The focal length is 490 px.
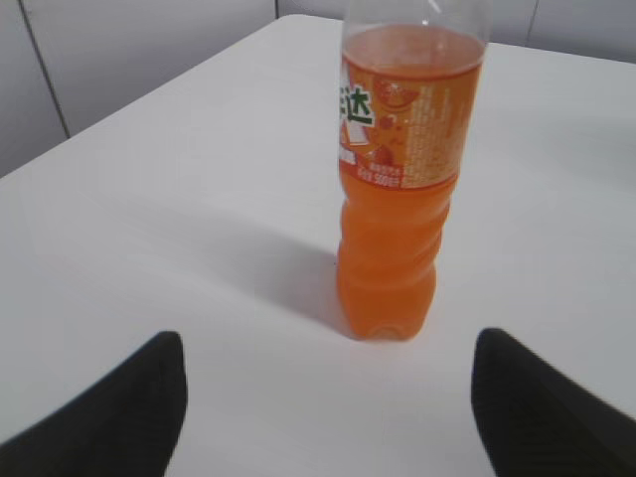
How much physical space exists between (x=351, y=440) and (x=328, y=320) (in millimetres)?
80

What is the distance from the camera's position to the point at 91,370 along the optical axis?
0.958 feet

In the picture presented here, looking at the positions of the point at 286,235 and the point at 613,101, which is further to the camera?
the point at 613,101

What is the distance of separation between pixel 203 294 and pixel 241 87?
12.21 inches

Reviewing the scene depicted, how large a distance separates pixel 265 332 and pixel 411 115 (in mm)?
170

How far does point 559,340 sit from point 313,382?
0.159m

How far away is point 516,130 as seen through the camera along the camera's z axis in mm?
506

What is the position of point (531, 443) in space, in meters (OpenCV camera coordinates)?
(0.040, 0.041, 0.093)

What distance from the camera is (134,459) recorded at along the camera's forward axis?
9.2cm

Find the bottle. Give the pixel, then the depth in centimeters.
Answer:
[402, 199], 24.4 centimeters

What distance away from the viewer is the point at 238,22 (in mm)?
811

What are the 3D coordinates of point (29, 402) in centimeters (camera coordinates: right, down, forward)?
(-16.4, 10.0, 27.6)

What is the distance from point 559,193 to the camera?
1.408ft

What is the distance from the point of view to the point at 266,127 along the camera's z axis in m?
0.503

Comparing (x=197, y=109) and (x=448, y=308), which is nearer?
(x=448, y=308)

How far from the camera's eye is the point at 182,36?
2.387 ft

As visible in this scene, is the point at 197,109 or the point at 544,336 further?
the point at 197,109

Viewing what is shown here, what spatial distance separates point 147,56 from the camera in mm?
693
